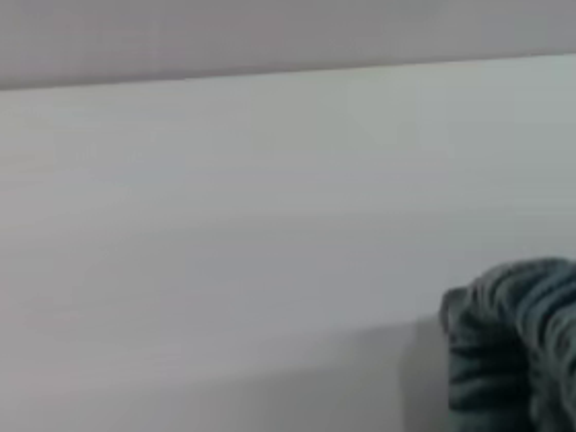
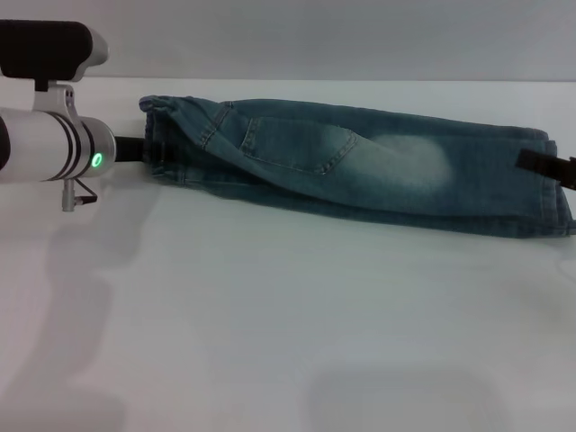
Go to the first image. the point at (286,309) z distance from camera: 27.7 centimetres.
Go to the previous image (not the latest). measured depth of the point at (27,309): 27.5 centimetres.
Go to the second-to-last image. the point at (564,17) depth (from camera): 32.2 centimetres.
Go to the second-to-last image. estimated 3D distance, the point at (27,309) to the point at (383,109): 10.2 centimetres.
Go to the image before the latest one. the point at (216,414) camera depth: 26.0 centimetres.
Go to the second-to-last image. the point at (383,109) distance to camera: 31.6 centimetres.
